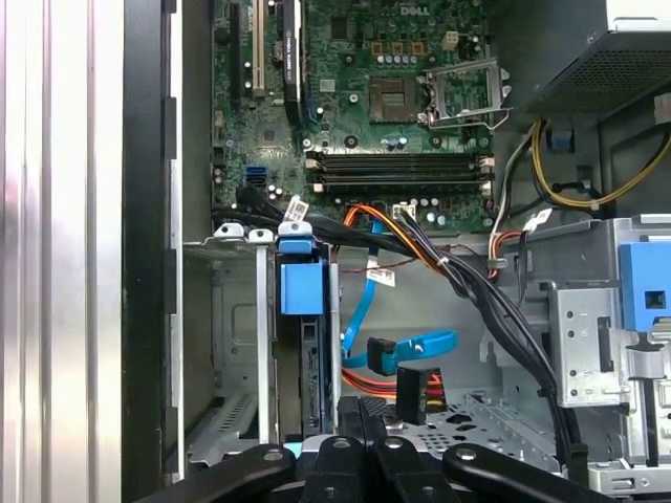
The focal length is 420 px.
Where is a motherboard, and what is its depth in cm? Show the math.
Position in the image: (350, 102)
Endpoints: (213, 114), (499, 117)
Apparent size = sqrt((499 - 213)**2 + (117 - 114)**2) = 286 px
True size ~ 24.3 cm
Depth = focal length * true size / apparent size = 420 * 24.3 / 286 = 35.7 cm
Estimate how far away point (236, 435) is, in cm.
24.7
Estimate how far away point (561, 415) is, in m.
0.23
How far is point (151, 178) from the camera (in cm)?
19.9
